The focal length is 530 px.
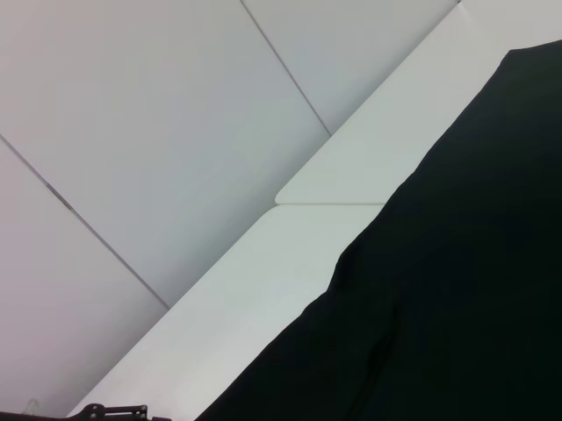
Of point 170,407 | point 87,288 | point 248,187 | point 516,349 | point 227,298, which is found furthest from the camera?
point 248,187

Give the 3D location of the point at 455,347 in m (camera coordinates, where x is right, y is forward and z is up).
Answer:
(0.117, 0.370, -0.094)

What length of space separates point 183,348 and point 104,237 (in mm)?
223

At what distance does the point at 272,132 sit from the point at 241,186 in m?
0.105

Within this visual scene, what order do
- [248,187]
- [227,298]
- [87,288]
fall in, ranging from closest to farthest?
1. [227,298]
2. [87,288]
3. [248,187]

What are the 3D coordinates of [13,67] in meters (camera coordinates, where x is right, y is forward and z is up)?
(-0.346, 0.682, 0.184)

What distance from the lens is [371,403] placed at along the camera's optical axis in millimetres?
379

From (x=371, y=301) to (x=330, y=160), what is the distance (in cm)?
38.1

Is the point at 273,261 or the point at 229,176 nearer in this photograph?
the point at 273,261

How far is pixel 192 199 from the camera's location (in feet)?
2.676

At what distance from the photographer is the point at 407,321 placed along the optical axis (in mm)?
417

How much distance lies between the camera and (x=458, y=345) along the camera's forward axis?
370 mm

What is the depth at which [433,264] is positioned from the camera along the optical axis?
17.80 inches

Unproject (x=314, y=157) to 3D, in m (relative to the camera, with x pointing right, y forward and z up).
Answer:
(0.046, 0.863, 0.089)

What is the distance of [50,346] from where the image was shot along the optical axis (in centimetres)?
73.4

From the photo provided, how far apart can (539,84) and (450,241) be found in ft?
0.812

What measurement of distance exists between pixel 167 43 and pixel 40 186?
0.268 meters

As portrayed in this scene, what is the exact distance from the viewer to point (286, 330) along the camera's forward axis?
1.647 feet

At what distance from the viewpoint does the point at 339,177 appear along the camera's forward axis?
740 mm

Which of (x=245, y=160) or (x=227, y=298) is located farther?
(x=245, y=160)

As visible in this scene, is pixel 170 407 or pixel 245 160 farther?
pixel 245 160

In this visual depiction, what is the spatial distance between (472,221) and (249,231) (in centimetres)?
39.0

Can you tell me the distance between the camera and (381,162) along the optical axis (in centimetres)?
69.3
